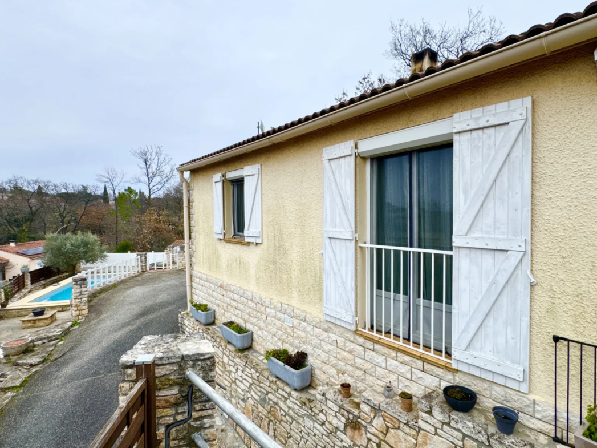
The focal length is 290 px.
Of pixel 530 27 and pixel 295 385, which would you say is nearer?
pixel 530 27

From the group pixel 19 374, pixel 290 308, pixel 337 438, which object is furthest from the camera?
pixel 19 374

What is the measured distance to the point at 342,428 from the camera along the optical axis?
363 cm

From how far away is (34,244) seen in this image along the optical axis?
26461mm

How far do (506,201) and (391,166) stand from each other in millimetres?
1388

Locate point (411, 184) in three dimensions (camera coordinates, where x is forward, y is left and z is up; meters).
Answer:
(3.41, -1.32, 0.46)

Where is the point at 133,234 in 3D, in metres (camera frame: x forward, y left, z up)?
(27.04, 15.21, -0.99)

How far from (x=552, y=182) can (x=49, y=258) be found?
2471 centimetres

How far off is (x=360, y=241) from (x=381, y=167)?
98 centimetres

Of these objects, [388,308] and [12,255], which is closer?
[388,308]

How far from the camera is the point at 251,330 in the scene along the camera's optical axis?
5813 millimetres

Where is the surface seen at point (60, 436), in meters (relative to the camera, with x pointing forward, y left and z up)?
(5.28, 4.27, -3.82)

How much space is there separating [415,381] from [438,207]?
6.23 ft

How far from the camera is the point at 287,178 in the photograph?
4.89 m

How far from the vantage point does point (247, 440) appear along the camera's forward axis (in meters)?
5.06

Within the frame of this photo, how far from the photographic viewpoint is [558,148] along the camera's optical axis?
2.31m

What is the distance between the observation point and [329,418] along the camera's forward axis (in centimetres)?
382

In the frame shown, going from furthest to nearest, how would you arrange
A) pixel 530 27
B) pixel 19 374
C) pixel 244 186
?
1. pixel 19 374
2. pixel 244 186
3. pixel 530 27

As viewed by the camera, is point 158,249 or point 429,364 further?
point 158,249

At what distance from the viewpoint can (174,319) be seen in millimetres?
9890

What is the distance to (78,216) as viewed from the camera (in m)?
30.7

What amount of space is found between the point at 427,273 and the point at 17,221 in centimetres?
3950

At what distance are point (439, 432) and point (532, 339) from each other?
1.17 meters
